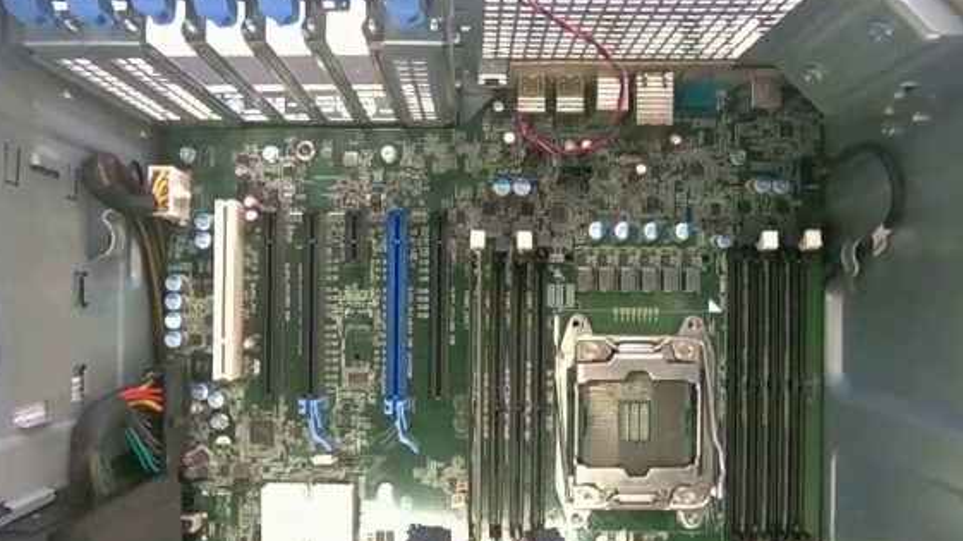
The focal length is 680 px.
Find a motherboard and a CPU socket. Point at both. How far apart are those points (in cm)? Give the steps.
Motherboard: at (472, 332), depth: about 33.0 cm
CPU socket: at (639, 449), depth: about 32.6 cm
Offset in the image plane: about 9.8 cm
Depth offset = 33.0 - 32.6 = 0.4 cm
Straight-line distance = sqrt(offset in the image plane^2 + depth offset^2) = sqrt(9.8^2 + 0.4^2) = 9.8 cm
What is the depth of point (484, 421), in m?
0.33
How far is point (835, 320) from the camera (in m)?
0.32
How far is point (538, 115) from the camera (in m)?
0.33
